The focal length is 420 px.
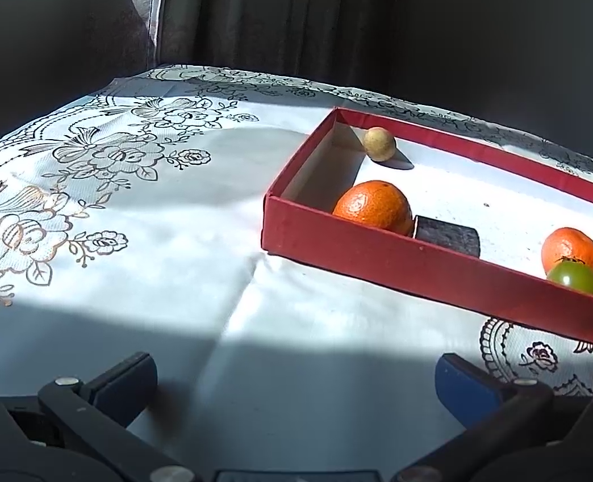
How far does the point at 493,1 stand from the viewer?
3.295 ft

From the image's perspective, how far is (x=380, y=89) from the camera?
4.093 feet

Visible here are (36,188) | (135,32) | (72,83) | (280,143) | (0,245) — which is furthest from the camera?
(72,83)

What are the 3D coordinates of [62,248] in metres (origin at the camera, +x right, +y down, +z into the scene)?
(-0.127, 0.003, 0.205)

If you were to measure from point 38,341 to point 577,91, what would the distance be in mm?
1364

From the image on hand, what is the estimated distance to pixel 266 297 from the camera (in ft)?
0.659

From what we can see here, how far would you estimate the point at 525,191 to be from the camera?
338mm

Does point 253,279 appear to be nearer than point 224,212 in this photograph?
Yes

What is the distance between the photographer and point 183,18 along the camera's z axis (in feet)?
1.953

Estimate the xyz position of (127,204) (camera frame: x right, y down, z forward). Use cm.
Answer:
(-10.6, -2.4, 25.0)

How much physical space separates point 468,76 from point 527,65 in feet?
0.630

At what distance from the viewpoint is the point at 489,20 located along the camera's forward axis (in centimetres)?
103.6

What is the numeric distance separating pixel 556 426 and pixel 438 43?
128.7 cm

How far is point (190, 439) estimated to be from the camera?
0.437 feet

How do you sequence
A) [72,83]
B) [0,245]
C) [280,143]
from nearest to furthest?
[0,245] < [280,143] < [72,83]

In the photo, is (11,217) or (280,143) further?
(280,143)

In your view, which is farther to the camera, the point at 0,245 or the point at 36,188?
the point at 36,188

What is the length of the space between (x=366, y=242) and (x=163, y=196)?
137 millimetres

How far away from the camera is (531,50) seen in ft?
3.339

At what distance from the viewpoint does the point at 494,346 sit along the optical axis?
191mm

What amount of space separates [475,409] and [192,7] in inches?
26.95

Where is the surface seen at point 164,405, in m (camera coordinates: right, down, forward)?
(-0.049, 0.060, 0.143)

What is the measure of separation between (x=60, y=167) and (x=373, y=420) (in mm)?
274
